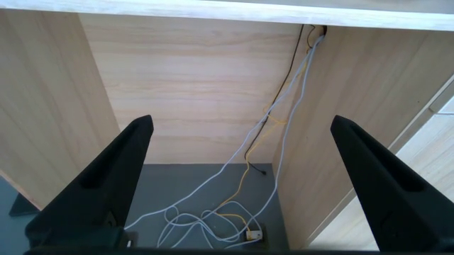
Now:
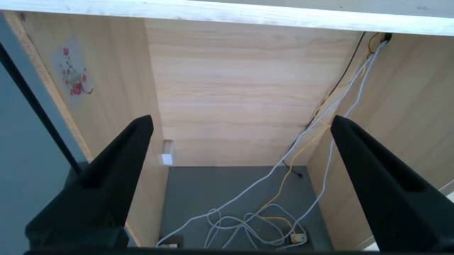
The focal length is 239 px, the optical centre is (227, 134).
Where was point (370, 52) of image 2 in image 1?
[309, 47]
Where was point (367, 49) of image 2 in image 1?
[306, 43]
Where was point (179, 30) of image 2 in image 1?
[115, 27]
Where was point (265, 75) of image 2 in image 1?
[211, 71]
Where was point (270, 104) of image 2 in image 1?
[222, 100]
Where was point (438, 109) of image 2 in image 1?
[357, 102]
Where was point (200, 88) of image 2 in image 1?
[147, 84]
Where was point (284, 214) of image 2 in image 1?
[242, 211]
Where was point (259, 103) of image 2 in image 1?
[211, 99]
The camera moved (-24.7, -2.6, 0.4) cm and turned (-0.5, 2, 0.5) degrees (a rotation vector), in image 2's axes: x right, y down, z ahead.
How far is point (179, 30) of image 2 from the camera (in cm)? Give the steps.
Same point in image 1: (115, 27)
Lens distortion: small
Without the rotation = (115, 27) rotated by (0.5, -2, -0.5) degrees = (103, 24)
Shift in x = 103 − 179 = -76 px
Pixels from centre = 103 − 227 = -124 px
Depth = (focal length × move right − pixels from centre × move ahead) / shift = (239 × (-24.7) − (-124) × 0.4) / (-76) = (-5903.3 − (-49.6)) / (-76) = -5853.7 / (-76) = 77.0 cm
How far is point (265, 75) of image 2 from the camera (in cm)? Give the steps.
Same point in image 1: (211, 71)
Lens distortion: small
Without the rotation = (211, 71) rotated by (0.5, -2, -0.5) degrees = (202, 69)
Shift in x = 202 − 265 = -63 px
Pixels from centre = 202 − 227 = -25 px
Depth = (focal length × move right − pixels from centre × move ahead) / shift = (239 × (-24.7) − (-25) × 0.4) / (-63) = (-5903.3 − (-10)) / (-63) = -5893.3 / (-63) = 93.5 cm
